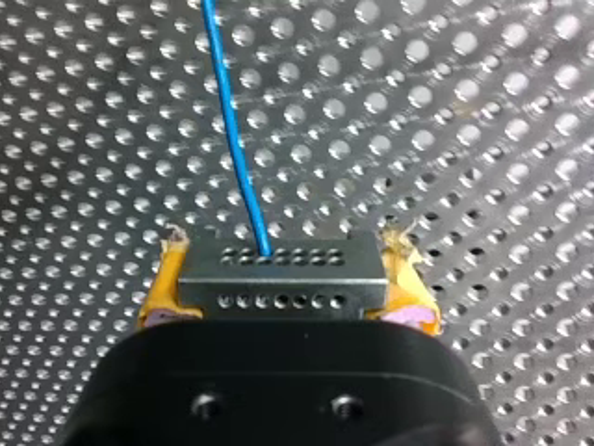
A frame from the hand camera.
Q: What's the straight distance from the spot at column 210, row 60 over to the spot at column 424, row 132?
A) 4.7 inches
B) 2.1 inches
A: A) 4.7 inches
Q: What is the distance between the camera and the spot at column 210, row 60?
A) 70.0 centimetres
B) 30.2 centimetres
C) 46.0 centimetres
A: B) 30.2 centimetres
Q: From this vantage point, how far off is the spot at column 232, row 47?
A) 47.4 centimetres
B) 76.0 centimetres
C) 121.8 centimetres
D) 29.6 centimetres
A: D) 29.6 centimetres
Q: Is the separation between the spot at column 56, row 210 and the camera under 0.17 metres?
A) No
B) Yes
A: A) No
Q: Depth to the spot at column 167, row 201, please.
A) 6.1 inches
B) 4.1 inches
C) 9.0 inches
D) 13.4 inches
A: D) 13.4 inches
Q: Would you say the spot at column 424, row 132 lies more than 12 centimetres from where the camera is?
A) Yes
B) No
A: A) Yes
